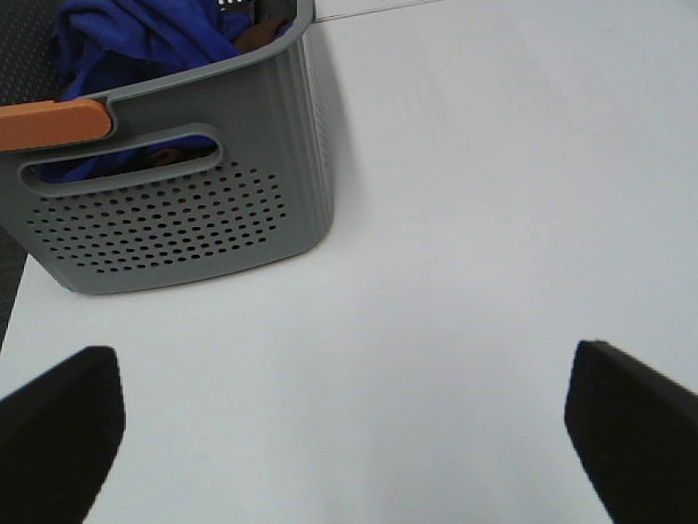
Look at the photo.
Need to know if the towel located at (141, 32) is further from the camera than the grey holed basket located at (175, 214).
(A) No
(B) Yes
(B)

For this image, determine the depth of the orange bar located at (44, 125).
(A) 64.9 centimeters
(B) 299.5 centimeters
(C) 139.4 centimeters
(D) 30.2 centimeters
(D)

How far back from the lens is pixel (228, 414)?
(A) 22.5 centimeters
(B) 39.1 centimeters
(B)

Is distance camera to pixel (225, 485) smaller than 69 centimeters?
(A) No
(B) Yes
(B)

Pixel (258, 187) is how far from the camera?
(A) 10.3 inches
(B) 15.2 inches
(B)

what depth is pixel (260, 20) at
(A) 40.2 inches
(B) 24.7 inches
(B)

